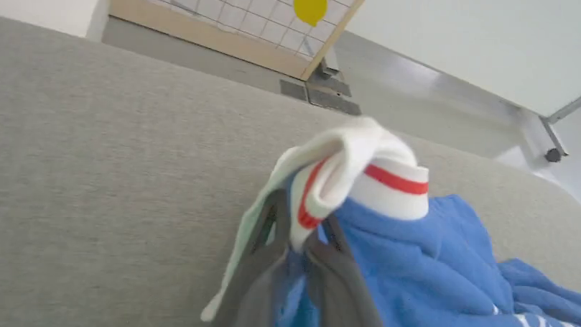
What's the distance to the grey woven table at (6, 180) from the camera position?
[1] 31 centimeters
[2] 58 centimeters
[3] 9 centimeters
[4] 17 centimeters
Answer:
[4]
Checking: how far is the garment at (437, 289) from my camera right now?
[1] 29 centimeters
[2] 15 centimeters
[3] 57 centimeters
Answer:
[2]
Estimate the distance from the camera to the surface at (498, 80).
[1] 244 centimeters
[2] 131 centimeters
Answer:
[2]
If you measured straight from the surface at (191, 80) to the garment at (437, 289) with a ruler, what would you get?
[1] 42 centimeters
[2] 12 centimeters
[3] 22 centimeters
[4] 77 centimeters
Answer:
[3]
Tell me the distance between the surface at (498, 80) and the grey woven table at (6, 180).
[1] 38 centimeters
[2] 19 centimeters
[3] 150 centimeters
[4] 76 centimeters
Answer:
[3]
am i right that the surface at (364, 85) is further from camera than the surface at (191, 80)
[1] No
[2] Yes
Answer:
[2]
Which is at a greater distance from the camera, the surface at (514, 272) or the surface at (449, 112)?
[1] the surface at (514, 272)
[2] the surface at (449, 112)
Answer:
[2]
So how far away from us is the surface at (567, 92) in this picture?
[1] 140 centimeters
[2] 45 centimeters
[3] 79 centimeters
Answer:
[1]
